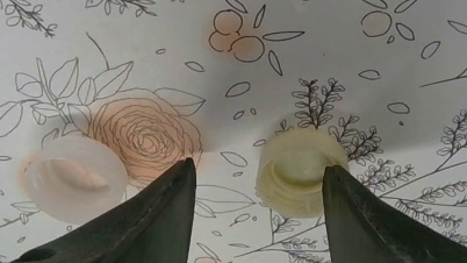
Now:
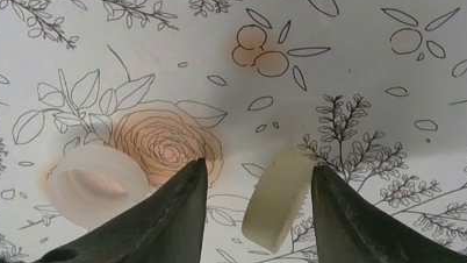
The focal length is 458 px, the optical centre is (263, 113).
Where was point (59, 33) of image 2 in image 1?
[38, 21]
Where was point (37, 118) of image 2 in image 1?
[15, 109]
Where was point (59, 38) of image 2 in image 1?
[38, 27]
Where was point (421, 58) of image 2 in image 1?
[391, 41]
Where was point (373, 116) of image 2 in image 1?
[347, 100]
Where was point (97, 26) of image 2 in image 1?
[75, 13]
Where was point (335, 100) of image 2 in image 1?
[310, 85]
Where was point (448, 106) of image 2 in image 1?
[419, 88]
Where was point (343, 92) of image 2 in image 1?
[318, 76]
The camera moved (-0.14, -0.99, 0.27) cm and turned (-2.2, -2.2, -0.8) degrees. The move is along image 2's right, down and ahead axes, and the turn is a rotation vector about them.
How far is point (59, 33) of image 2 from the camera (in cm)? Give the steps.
Match in image 1: (38, 21)
Lens distortion: small
Corrected for the turn = (38, 21) rotated by (2.2, 2.2, 0.8) degrees = (59, 1)
Shift in y = 1 - 33 = -32 px
Pixels from centre = 1 - 113 = -112 px
Depth = (focal length * move down - pixels from centre * move ahead) / shift = (458 * (-0.99) - (-112) * 0.27) / (-32) = (-453.42 - (-30.24)) / (-32) = -423.18 / (-32) = 13.2 cm
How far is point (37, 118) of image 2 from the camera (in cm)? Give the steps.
Match in image 1: (15, 109)
Lens distortion: small
Corrected for the turn = (15, 109) rotated by (2.2, 2.2, 0.8) degrees = (37, 88)
Shift in y = 88 - 118 = -30 px
Pixels from centre = 88 - 113 = -25 px
Depth = (focal length * move down - pixels from centre * move ahead) / shift = (458 * (-0.99) - (-25) * 0.27) / (-30) = (-453.42 - (-6.75)) / (-30) = -446.67 / (-30) = 14.9 cm
